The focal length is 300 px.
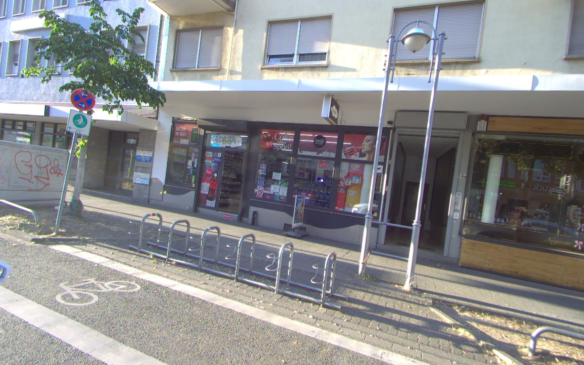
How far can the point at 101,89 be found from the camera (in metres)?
6.33

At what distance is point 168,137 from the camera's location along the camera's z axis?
37.4 feet

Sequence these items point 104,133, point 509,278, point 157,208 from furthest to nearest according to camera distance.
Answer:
point 104,133 > point 157,208 > point 509,278

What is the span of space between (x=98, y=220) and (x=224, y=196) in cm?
523

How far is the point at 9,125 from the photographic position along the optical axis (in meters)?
16.2

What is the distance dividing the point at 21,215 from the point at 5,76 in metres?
14.4

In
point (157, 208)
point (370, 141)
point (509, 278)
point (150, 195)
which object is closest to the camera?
point (509, 278)

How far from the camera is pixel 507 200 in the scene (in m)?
15.5

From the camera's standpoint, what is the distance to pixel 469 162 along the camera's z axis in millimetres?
7482

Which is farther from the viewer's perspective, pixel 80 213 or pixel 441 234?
pixel 441 234

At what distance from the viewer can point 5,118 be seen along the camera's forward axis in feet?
48.6

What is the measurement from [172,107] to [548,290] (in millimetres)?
12160

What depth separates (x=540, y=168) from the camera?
7394 mm

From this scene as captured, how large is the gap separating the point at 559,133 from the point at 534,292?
3.49 meters

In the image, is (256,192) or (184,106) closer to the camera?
(256,192)

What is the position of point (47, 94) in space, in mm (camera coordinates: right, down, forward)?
(-11730, -4410, 14323)

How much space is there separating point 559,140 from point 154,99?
386 inches

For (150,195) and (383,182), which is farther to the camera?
(150,195)

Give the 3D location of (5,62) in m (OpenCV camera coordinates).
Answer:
(-15.26, -6.54, 15.88)

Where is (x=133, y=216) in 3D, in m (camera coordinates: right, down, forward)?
(-4.69, 0.72, 8.83)

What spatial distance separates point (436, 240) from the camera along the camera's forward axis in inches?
418

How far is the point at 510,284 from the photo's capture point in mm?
6479

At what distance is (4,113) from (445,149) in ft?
57.8
